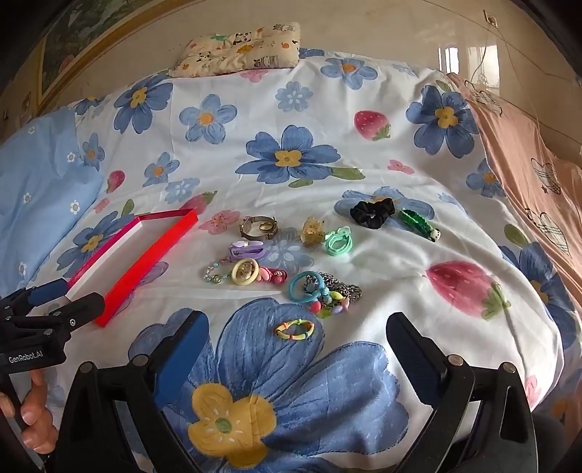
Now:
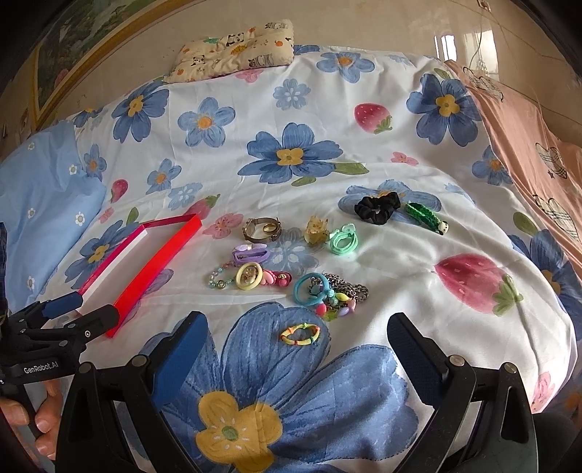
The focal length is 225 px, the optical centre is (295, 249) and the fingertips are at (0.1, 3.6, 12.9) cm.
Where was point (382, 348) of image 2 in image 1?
[374, 346]
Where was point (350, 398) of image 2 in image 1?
[343, 393]
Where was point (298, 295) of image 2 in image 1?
[293, 292]
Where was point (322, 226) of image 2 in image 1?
[318, 227]
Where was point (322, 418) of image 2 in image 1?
[315, 412]
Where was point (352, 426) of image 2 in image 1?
[345, 420]
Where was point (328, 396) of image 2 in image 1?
[322, 390]
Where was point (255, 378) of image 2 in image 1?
[250, 371]
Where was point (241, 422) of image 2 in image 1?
[235, 415]
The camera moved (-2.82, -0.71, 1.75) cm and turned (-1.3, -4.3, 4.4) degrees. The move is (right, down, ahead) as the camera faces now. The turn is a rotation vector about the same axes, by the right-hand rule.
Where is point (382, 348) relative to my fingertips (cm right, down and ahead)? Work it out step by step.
Match in image 1: (374, 346)
Lens distortion: too large to triangulate
Depth ≈ 15.8 cm
Right of the camera ≈ 7.0 cm
Down from the camera ≈ 7.9 cm
Offset = (right, down, depth) - fingertips = (7.0, 7.9, 15.8) - (0.1, 3.6, 12.9) = (6.9, 4.3, 2.9) cm
Between the fingers? no
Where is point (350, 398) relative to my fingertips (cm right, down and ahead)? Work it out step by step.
Match in image 1: (343, 393)
Lens distortion: too large to triangulate
Depth ≈ 13.4 cm
Right of the camera ≈ 4.0 cm
Down from the camera ≈ 10.8 cm
Offset = (right, down, depth) - fingertips = (4.0, 10.8, 13.4) - (0.1, 3.6, 12.9) = (3.9, 7.2, 0.5) cm
Between the fingers? no
